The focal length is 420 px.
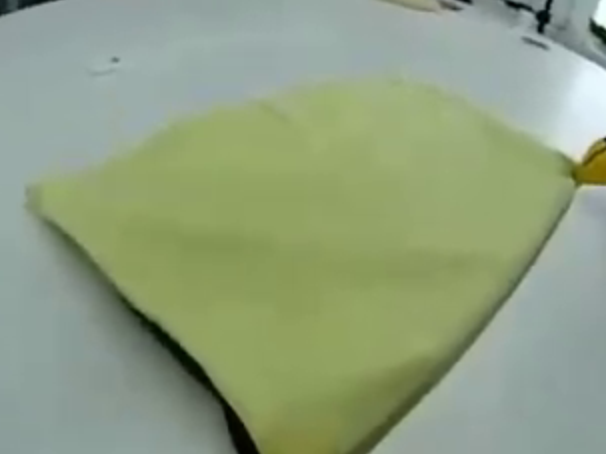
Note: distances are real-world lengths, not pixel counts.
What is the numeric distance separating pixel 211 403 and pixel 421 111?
0.991 ft

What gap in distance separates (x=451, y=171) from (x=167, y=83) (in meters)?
0.242

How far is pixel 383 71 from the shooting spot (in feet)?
1.462

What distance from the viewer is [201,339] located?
5.70 inches

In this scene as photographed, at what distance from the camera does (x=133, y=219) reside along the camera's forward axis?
0.191 m

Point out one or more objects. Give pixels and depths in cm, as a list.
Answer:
- yellow garment [317, 249]: 18.8 cm

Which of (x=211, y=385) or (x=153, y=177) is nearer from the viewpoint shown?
(x=211, y=385)

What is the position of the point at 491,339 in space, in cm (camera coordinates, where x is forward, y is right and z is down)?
(17.5, 8.6, 4.8)

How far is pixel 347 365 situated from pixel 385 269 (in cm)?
5.9

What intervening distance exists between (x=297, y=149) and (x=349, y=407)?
0.170 m

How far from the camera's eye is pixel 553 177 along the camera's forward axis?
323 millimetres

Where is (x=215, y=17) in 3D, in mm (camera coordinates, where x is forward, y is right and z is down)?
(565, -124, -314)

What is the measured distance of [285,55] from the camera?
0.440 m

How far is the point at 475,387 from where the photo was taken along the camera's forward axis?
15.4cm

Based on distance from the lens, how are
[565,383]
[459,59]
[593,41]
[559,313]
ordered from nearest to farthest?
1. [565,383]
2. [559,313]
3. [459,59]
4. [593,41]

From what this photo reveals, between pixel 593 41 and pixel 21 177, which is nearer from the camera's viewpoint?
pixel 21 177

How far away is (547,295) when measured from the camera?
0.206 metres

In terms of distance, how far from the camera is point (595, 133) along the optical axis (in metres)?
0.499
